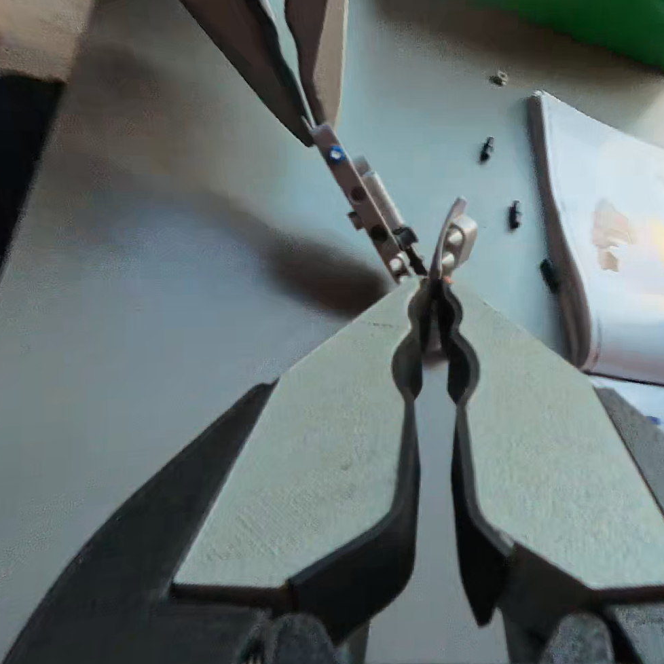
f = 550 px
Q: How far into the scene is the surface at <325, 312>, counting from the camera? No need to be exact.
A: Approx. 9 inches.
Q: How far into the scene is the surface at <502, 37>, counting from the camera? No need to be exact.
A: Approx. 14 inches.
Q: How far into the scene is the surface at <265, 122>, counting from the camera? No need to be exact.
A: Approx. 10 inches.
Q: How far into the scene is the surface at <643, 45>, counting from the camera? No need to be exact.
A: Approx. 16 inches.
